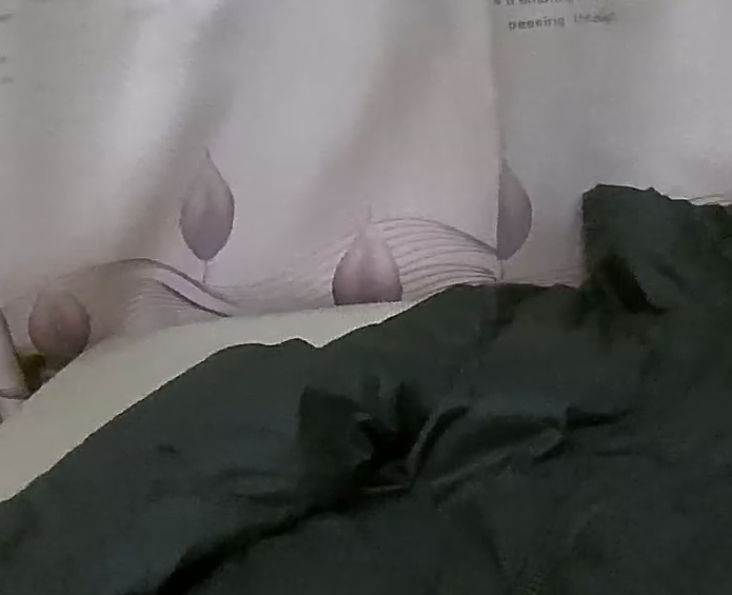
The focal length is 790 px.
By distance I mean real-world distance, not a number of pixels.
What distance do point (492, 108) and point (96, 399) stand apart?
37.5cm

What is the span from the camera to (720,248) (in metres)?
0.527

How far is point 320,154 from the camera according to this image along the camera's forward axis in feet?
2.114

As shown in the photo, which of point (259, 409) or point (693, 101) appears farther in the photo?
point (693, 101)

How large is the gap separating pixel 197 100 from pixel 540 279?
1.036 feet

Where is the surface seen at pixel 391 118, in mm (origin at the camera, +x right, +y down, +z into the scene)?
(18, -144, 623)

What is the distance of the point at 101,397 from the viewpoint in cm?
58.0

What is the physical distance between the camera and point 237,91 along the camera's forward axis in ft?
2.079

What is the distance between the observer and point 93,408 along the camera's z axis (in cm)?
56.6

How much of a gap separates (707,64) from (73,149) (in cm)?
50.5

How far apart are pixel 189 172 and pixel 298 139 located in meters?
0.100

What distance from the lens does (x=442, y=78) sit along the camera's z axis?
603 mm

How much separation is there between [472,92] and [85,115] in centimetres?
31.1

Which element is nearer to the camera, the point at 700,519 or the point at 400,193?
the point at 700,519

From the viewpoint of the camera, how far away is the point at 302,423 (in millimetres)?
337

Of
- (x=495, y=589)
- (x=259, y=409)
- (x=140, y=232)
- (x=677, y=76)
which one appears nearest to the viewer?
(x=495, y=589)

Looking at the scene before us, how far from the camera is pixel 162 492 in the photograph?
32.6 cm

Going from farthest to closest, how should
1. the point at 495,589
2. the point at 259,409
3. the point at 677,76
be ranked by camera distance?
the point at 677,76 → the point at 259,409 → the point at 495,589

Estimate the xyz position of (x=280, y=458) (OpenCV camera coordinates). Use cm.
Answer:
(-3.6, 6.7, 32.7)

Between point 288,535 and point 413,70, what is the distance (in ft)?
1.337

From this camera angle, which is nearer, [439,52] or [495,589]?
[495,589]

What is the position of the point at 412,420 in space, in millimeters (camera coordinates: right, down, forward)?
(22, 58, 370)

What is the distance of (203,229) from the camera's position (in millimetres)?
684
